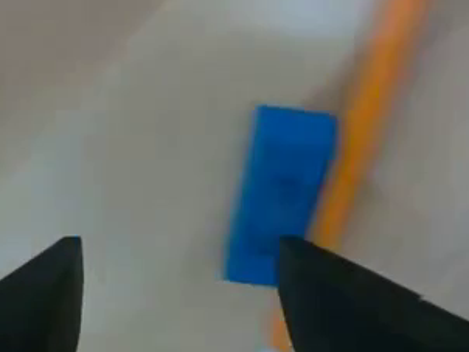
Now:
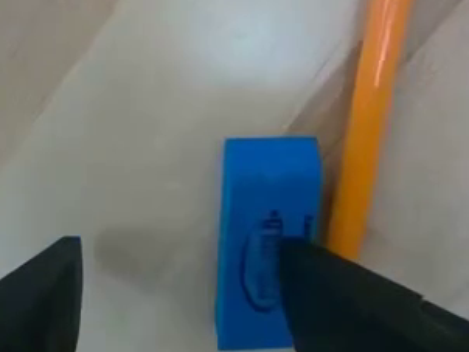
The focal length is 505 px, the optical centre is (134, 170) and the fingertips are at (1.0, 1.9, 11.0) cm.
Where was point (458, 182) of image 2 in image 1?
[456, 158]
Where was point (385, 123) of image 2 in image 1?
[392, 99]
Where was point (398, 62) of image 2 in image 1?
[410, 48]
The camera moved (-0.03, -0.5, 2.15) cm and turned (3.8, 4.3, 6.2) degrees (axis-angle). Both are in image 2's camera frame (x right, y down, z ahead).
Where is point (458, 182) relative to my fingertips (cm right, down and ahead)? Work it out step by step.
In image 1: (456, 158)
Lens distortion: small
Corrected for the turn = (456, 158) rotated by (-3.8, -4.3, -6.2) degrees = (403, 160)
Shift in x = 403 - 458 = -55 px
Pixels from centre = 403 - 134 = 269 px
Depth = (focal length * move right - pixels from centre * move ahead) / shift = (505 * (-0.03) - 269 * 2.15) / (-55) = (-15.15 - 578.35) / (-55) = -593.5 / (-55) = 10.8 cm
Right of the camera = (x - centre x) * depth / focal length = (458 - 134) * 10.8 / 505 = 6.9 cm
Down from the camera = (y - centre y) * depth / focal length = (182 - 170) * 10.8 / 505 = 0.3 cm
From the fingertips = (right, down, depth) - fingertips = (6.9, 0.3, 10.8) - (1.0, 1.9, 11.0) = (5.9, -1.6, -0.2) cm
Between the fingers? no
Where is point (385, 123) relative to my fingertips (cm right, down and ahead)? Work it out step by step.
In image 1: (392, 99)
Lens distortion: small
Corrected for the turn = (392, 99) rotated by (-3.8, -4.3, -6.2) degrees = (337, 110)
Shift in x = 337 - 385 = -48 px
Pixels from centre = 337 - 134 = 203 px
Depth = (focal length * move right - pixels from centre * move ahead) / shift = (505 * (-0.03) - 203 * 2.15) / (-48) = (-15.15 - 436.45) / (-48) = -451.6 / (-48) = 9.4 cm
Right of the camera = (x - centre x) * depth / focal length = (385 - 134) * 9.4 / 505 = 4.7 cm
Down from the camera = (y - centre y) * depth / focal length = (123 - 170) * 9.4 / 505 = -0.9 cm
From the fingertips = (right, down, depth) - fingertips = (4.7, -0.9, 9.4) - (1.0, 1.9, 11.0) = (3.7, -2.8, -1.6) cm
Between the fingers? no
